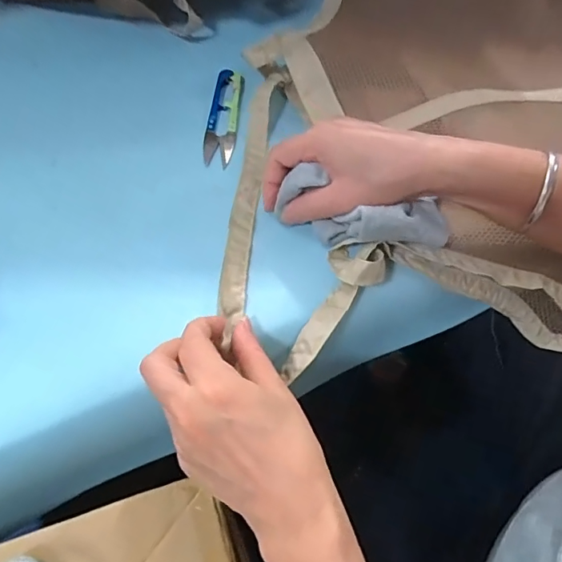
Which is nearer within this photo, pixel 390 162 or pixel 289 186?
pixel 390 162

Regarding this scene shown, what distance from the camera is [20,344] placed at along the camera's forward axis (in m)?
0.319

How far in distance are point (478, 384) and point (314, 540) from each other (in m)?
0.456

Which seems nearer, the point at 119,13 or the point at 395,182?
the point at 395,182

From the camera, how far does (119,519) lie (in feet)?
0.958

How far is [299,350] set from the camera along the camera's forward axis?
13.31 inches

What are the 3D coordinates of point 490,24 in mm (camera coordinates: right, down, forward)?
(241, -296, 540)

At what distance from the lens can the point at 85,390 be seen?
0.315m

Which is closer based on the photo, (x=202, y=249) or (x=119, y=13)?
(x=202, y=249)

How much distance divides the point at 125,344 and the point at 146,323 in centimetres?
2.1

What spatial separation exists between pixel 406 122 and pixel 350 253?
14.0 centimetres

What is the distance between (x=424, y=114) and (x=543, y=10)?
0.270m

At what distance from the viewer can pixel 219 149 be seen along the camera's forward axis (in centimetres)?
41.5

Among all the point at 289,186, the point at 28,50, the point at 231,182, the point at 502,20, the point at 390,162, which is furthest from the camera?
the point at 502,20

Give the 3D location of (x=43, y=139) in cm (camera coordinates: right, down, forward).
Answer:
(-20.0, -11.9, 39.5)

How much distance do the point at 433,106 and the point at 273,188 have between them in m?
0.169

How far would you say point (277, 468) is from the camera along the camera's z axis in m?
0.247

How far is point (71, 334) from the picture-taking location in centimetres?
33.1

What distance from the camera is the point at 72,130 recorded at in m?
0.401

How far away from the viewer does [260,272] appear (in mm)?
355

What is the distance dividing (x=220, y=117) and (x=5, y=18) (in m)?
0.249

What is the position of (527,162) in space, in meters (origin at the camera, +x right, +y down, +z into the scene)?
(0.164, -0.079, 0.312)

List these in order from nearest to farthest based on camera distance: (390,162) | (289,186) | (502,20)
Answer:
(390,162) → (289,186) → (502,20)
